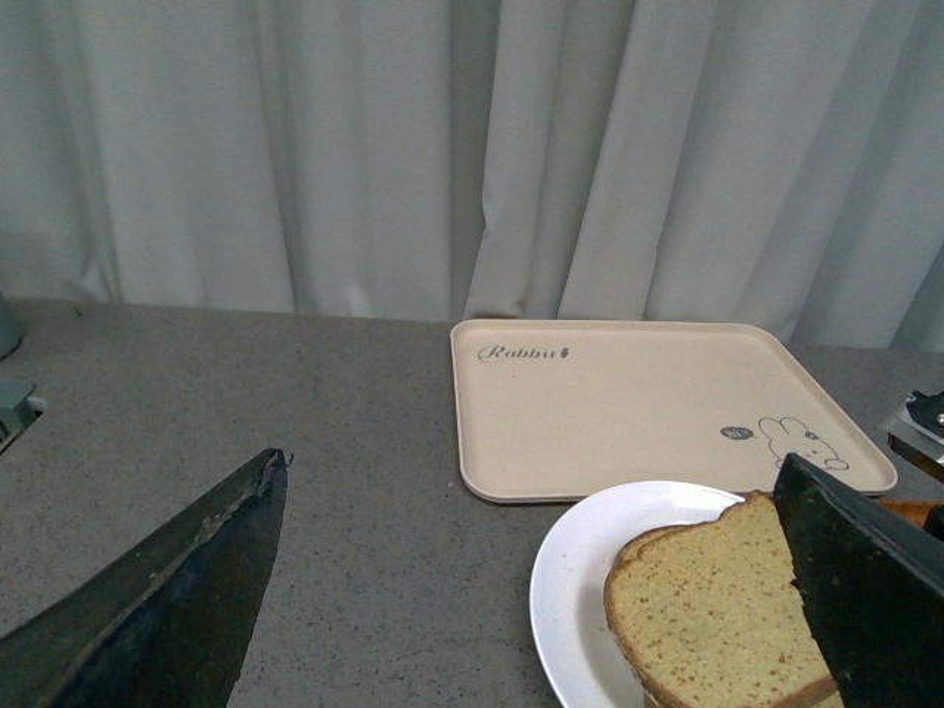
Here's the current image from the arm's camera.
* **the white plate at [587, 670] horizontal side vs hand:** Right
* **Image up/down needed from the tool axis for the white plate at [587, 670]:** Down
* **remaining TCP advance to the white plate at [587, 670]:** 122 millimetres
